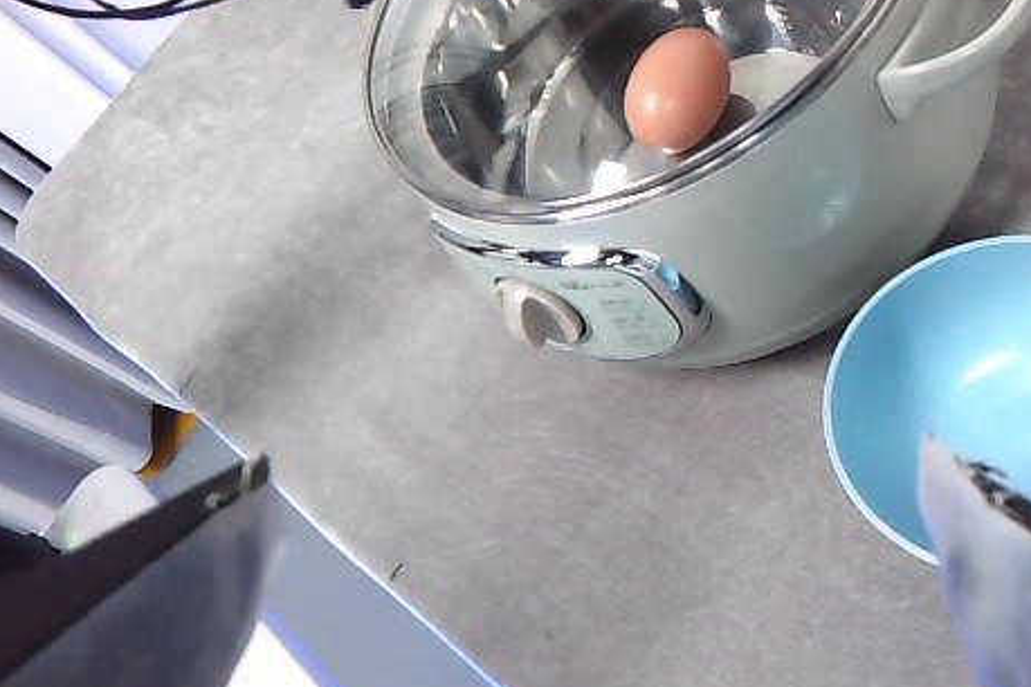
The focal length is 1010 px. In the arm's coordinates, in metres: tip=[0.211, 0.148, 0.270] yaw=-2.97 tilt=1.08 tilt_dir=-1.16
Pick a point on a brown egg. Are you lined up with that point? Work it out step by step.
Brown egg: at (679, 88)
Going straight down, the gripper lands: below the image
Offset right in the image ~ -0.038 m
Offset up in the image ~ 0.262 m
Image right, in the arm's axes = (cos(yaw), sin(yaw)) = (cos(-2.97), sin(-2.97)) = (-0.985, -0.171)
Image up, in the arm's axes = (-sin(yaw), cos(yaw)) = (0.171, -0.985)
Move = offset right * image right + offset up * image up = -0.038 * (-0.985, -0.171) + 0.262 * (0.171, -0.985) = (0.082, -0.252) m
New position = tip + move = (0.211, 0.148) + (0.082, -0.252) = (0.293, -0.104) m
Distance to move = sqrt(0.082**2 + (-0.252)**2) = 0.265 m
Lined up (within 0.02 m)? 0.265 >= 0.02, so no
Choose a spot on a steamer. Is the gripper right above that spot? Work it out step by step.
Steamer: at (771, 198)
Going straight down, the gripper lands: below the image
Offset right in the image ~ -0.001 m
Offset up in the image ~ 0.169 m
Image right, in the arm's axes = (cos(yaw), sin(yaw)) = (cos(-2.97), sin(-2.97)) = (-0.985, -0.171)
Image up, in the arm's axes = (-sin(yaw), cos(yaw)) = (0.171, -0.985)
Move = offset right * image right + offset up * image up = -0.001 * (-0.985, -0.171) + 0.169 * (0.171, -0.985) = (0.030, -0.166) m
New position = tip + move = (0.211, 0.148) + (0.030, -0.166) = (0.241, -0.018) m
Distance to move = sqrt(0.030**2 + (-0.166)**2) = 0.169 m
Lined up (within 0.02 m)? 0.169 >= 0.02, so no
